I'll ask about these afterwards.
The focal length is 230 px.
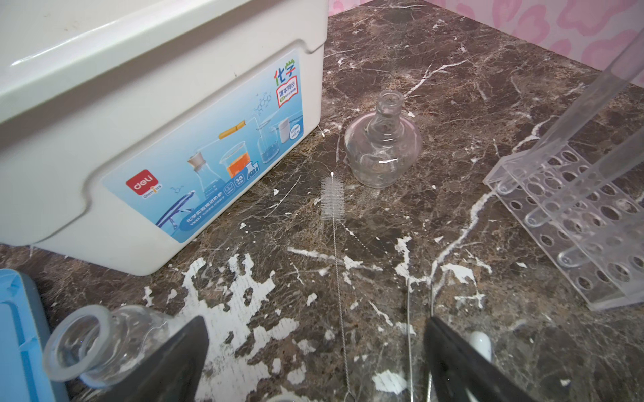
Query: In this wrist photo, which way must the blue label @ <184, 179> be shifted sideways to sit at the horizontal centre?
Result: Right.
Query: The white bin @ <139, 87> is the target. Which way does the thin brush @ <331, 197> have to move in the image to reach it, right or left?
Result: Left.
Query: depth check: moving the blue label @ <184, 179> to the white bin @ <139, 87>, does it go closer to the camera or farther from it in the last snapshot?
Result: Closer.
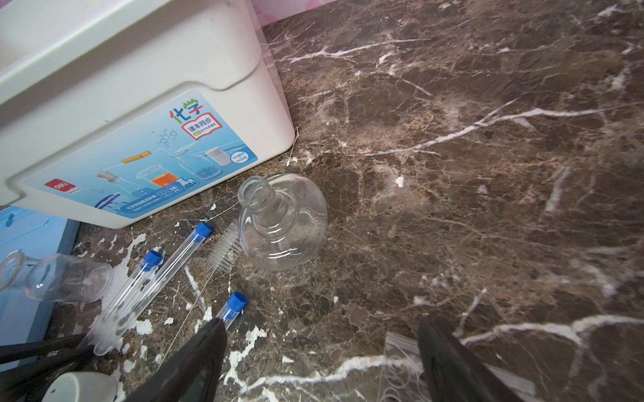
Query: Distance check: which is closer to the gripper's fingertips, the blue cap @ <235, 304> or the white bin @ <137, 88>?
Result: The blue cap.
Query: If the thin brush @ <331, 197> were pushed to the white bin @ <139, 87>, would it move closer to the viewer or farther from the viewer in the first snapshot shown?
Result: Closer.
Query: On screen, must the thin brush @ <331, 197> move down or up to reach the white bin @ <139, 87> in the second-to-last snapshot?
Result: Up.
